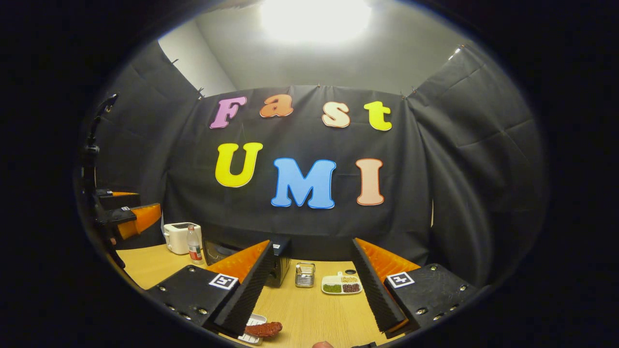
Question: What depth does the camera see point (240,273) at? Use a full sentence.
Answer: The camera is separated from point (240,273) by 8.1 cm.

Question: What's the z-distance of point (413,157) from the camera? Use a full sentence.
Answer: The estimated depth of point (413,157) from the camera is 80.9 cm.

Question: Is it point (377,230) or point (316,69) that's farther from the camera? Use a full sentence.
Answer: Looking at point (377,230) and point (316,69), the one further back is point (316,69).

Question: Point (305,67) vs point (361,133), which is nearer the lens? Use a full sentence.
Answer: Of point (305,67) and point (361,133), nearest the camera position is point (361,133).

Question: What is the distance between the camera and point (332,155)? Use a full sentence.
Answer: The depth at point (332,155) is 85.8 cm.

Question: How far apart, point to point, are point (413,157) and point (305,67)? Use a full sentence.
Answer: A string stretched from point (413,157) to point (305,67) would measure 196.7 cm.

